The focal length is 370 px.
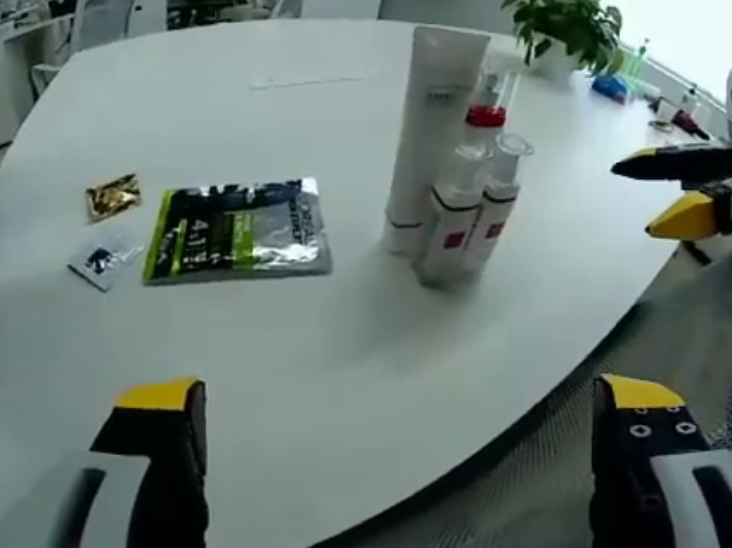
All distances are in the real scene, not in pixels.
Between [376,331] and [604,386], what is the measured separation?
0.18m

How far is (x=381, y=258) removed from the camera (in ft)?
1.02

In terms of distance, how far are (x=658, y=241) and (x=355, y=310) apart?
43.0 centimetres

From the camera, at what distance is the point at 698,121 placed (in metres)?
0.96

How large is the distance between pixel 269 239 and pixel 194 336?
108 millimetres

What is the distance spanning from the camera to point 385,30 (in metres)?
0.96

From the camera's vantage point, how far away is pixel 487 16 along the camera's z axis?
2.45 metres

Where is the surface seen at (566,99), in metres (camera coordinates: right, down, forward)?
(0.521, -0.443, 0.768)

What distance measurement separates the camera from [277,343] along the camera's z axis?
0.25 meters

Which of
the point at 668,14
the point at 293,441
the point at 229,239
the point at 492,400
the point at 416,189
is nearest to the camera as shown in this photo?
the point at 293,441

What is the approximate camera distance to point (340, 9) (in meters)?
2.66

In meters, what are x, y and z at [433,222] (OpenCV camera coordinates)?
(0.048, -0.037, 0.255)

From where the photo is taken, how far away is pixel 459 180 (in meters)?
0.23

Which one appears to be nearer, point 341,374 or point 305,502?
point 305,502

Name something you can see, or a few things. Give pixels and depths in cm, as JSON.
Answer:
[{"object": "green packet", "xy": [236, 234], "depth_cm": 30.6}, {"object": "white counter", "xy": [307, 356], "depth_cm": 24.4}, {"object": "skincare bottles", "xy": [449, 175], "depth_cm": 23.1}]

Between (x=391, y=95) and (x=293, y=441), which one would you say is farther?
(x=391, y=95)

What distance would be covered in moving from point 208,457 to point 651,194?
27.48 inches

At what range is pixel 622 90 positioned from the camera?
2.883 feet
